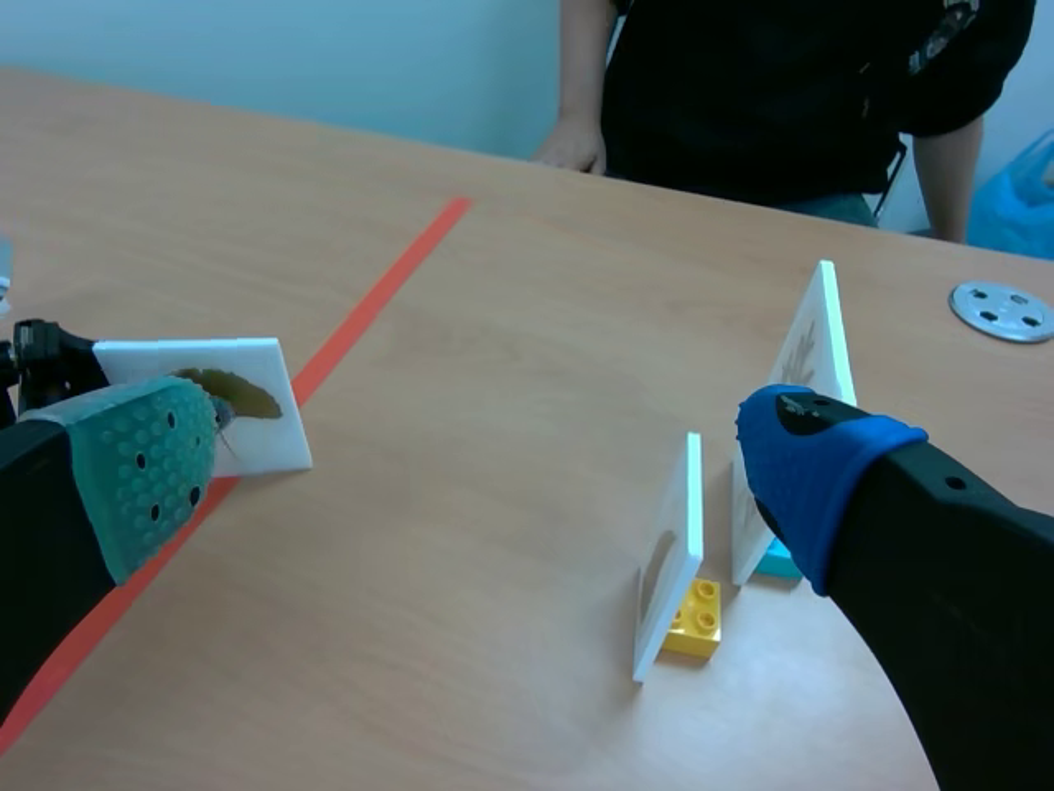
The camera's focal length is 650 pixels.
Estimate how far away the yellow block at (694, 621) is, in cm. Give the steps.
Real size ≈ 3.6 cm
Opposite edges: (688, 653), (704, 580)
Apparent size = √((704 − 688)² + (653 − 580)²) = 75 px
Depth = focal length × real size ÷ apparent size = 650 × 3.6 ÷ 75 = 31.2 cm
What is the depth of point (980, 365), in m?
0.481
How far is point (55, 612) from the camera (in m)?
0.084
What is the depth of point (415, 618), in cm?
33.2
